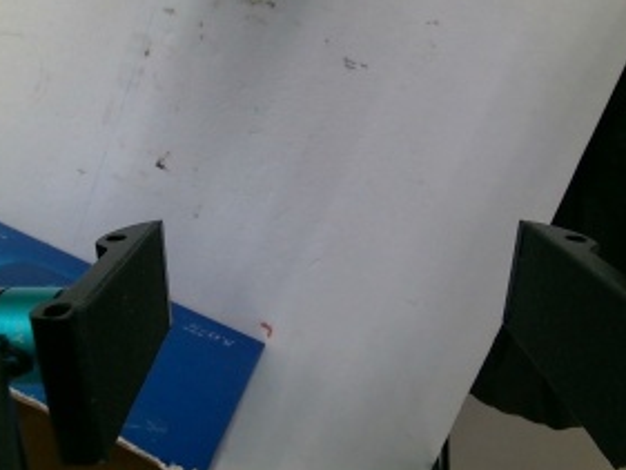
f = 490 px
> Camera distance of pixel (326, 96)? No need to be exact.
32 cm
> Where along the depth axis is pixel (622, 319), counting from the camera? No need to be exact.
8 cm
> how far between pixel (326, 96) and pixel (250, 286)
No need to be exact.
14 cm
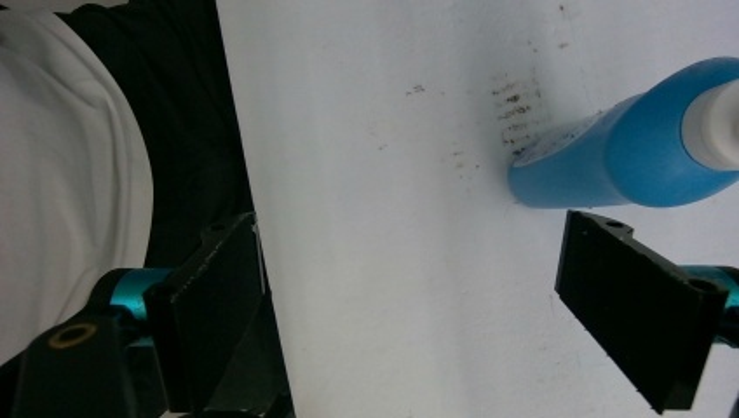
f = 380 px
> Camera distance of pixel (450, 283)? No need to be exact.
33 cm
> Where along the depth axis is the bottle at (591, 161), counting from the camera? No need to be exact.
18 cm
> how far between pixel (56, 295) and the bottle at (591, 161)
No need to be exact.
33 cm
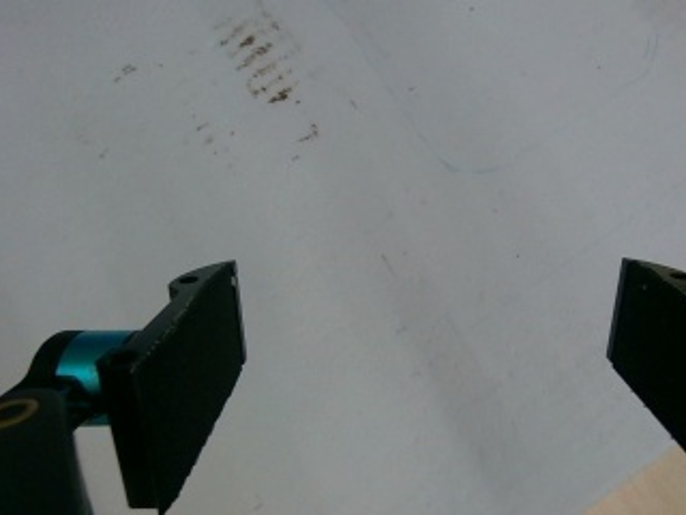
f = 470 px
> Camera distance of the white sheet at (406, 162)? No need to be exact.
29 cm
> Where along the depth axis is pixel (273, 189), counting from the camera? No need to be exact.
30 cm
> how far between pixel (230, 232) and the white sheet at (406, 162)
No need to be exact.
12 cm
